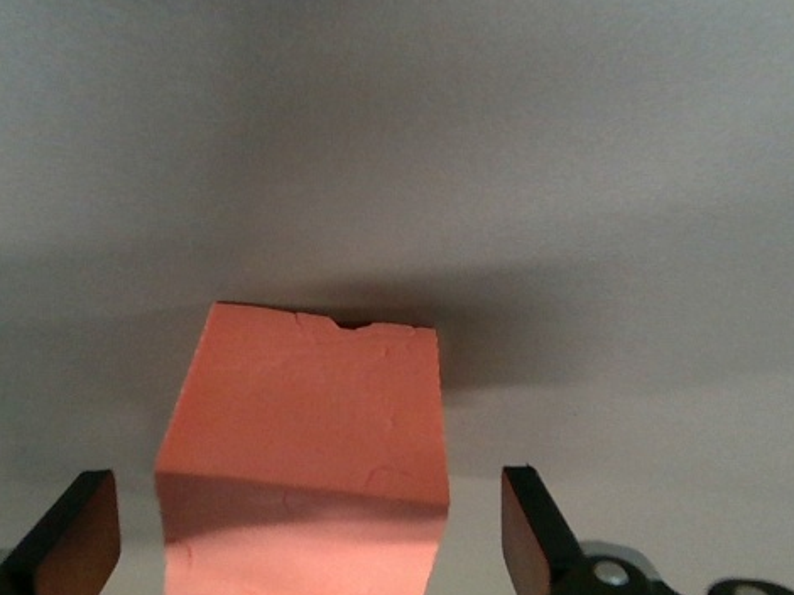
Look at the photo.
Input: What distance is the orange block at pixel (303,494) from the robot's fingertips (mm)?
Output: 27 mm
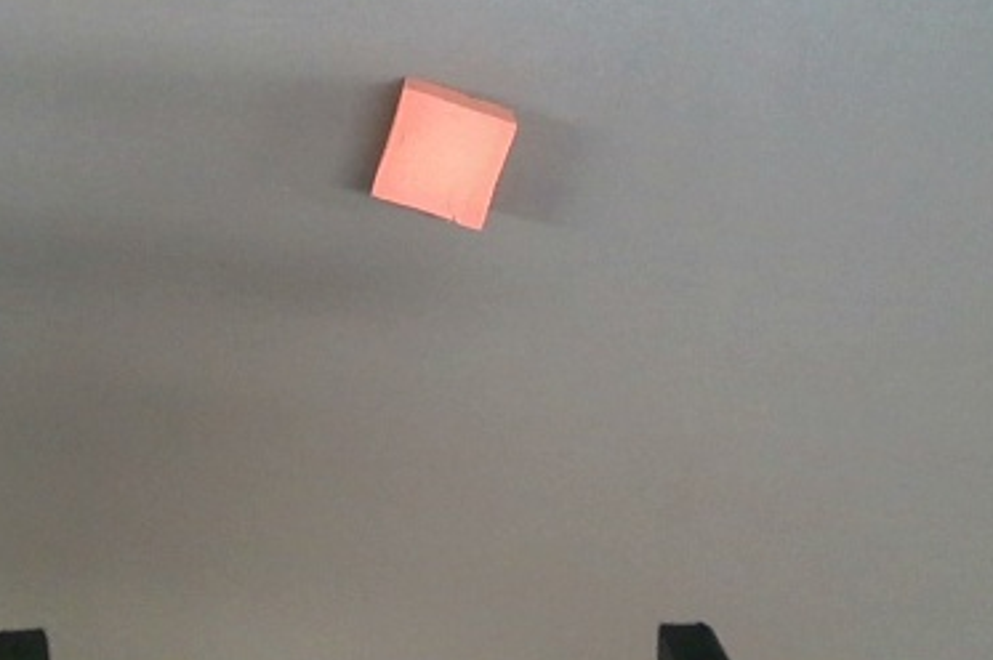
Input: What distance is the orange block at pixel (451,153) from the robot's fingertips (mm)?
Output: 395 mm
